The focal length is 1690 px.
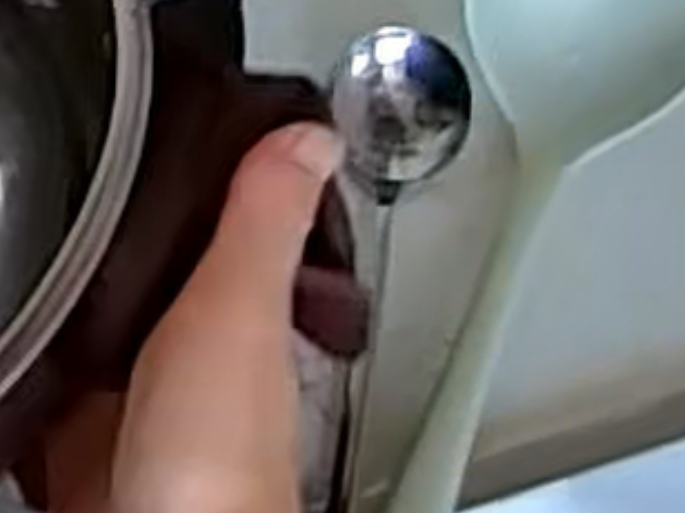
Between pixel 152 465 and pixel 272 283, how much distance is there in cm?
4.6

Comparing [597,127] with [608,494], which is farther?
[597,127]

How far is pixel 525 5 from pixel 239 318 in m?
0.258

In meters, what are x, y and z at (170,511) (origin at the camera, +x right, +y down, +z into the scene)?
(-0.035, 0.052, 0.342)

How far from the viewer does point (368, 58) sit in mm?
556

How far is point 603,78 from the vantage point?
1.884 ft

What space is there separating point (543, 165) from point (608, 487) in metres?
0.120

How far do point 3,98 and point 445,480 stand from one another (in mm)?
164

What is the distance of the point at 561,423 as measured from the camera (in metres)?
0.519

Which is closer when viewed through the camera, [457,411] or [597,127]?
[457,411]

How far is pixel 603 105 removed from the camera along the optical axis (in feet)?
1.885

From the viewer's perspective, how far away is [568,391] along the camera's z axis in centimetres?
52.6

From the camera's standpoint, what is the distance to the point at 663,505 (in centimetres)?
51.6

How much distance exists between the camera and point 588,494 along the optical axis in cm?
50.9

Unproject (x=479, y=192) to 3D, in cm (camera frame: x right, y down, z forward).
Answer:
(4.6, -2.2, 57.9)

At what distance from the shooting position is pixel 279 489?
13.62 inches

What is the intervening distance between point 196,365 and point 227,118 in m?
0.067

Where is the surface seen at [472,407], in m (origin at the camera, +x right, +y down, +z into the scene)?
(0.037, 0.044, 0.493)

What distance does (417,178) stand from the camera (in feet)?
1.868

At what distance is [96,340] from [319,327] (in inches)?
2.63
